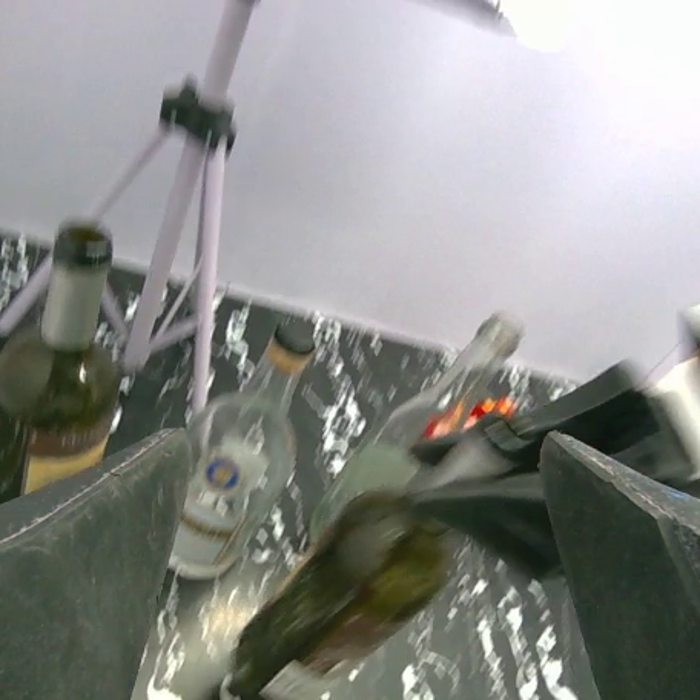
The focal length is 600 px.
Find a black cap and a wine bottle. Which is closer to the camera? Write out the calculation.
Black cap: pixel (82, 246), depth ≈ 31.1 cm
Wine bottle: pixel (54, 379), depth ≈ 35.4 cm
Depths: 31.1 < 35.4
Closer: black cap
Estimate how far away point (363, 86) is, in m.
0.686
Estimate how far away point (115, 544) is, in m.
0.107
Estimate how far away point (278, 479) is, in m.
0.466
